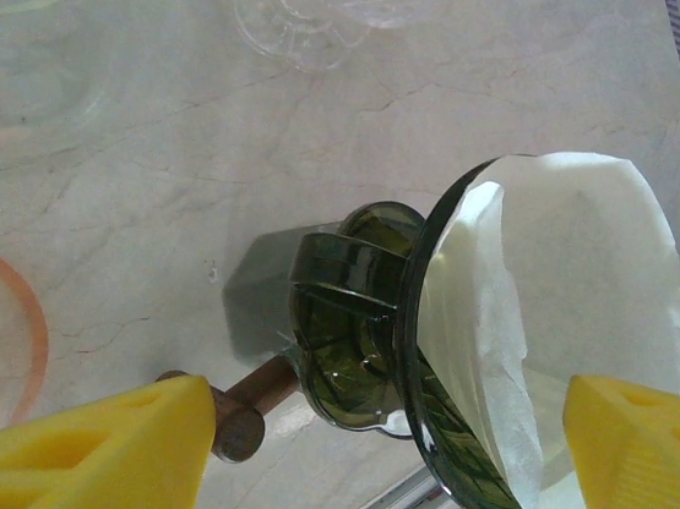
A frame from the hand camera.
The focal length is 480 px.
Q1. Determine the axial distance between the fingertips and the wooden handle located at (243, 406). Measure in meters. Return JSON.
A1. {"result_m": 0.056}

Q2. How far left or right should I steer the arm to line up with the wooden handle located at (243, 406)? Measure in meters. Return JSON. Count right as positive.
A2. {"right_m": -0.051}

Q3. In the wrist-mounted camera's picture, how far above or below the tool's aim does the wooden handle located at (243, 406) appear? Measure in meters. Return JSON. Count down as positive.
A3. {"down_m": 0.062}

